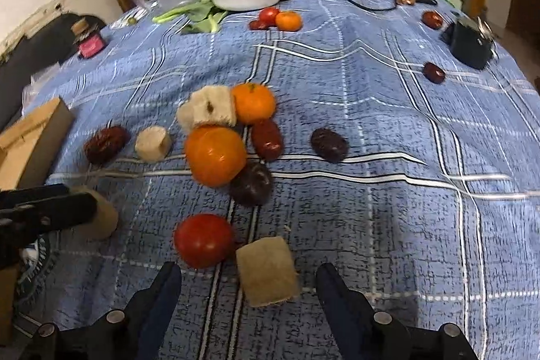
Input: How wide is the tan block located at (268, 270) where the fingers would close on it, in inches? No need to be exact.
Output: 1
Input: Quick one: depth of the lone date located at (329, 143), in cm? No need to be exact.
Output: 15
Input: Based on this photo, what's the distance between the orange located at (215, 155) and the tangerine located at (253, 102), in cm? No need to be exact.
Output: 6
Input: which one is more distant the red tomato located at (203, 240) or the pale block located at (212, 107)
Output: pale block
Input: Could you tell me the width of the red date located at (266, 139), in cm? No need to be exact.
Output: 2
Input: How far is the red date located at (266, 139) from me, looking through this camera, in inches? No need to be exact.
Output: 6
